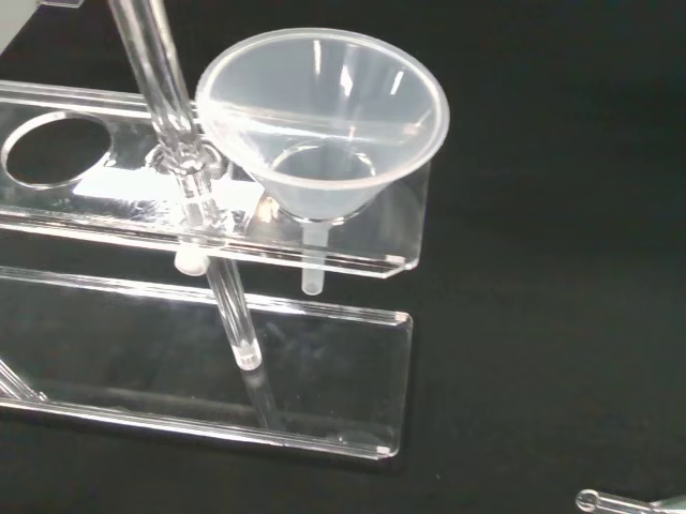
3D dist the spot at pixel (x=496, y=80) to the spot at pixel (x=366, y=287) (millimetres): 246
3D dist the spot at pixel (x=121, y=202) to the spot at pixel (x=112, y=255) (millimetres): 224
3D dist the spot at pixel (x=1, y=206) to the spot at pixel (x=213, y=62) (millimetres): 101
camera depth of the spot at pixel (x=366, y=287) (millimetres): 445
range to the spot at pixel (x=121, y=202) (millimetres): 258
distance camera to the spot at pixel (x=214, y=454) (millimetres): 378
